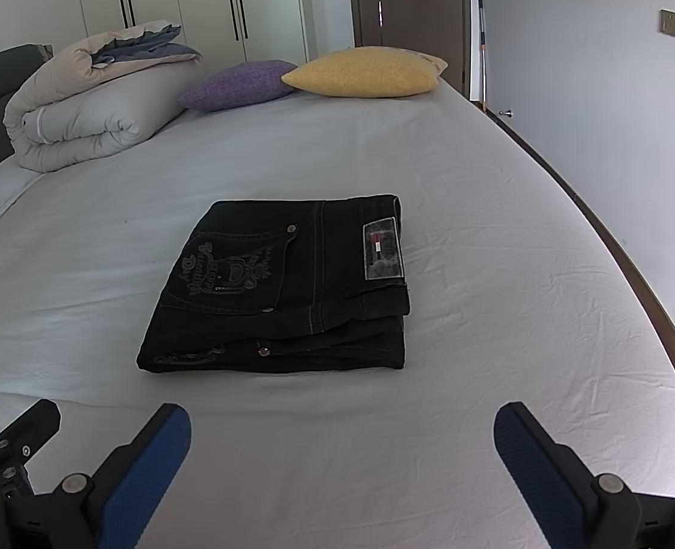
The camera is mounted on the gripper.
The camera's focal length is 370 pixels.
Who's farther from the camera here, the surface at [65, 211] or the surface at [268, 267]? surface at [65, 211]
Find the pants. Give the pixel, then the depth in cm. [280, 283], 34.7 cm
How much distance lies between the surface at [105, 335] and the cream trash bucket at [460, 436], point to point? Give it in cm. Cream trash bucket not found
